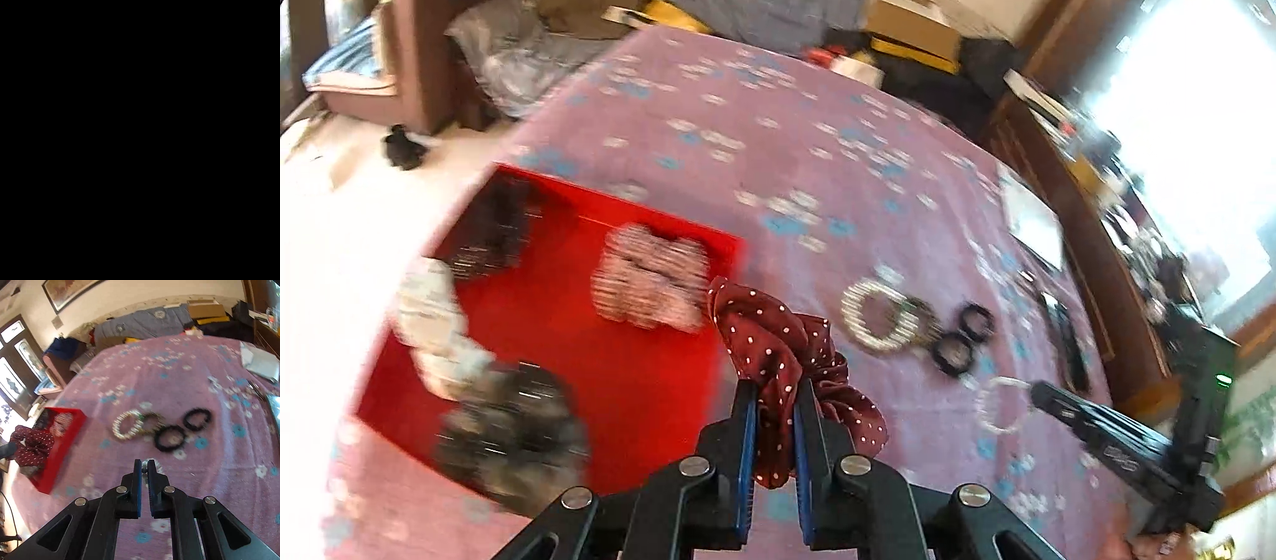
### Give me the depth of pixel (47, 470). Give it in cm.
23.2

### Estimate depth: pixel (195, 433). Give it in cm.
22.1

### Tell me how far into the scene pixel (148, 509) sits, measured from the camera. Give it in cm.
16.7

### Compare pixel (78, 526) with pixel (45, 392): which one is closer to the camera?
pixel (78, 526)

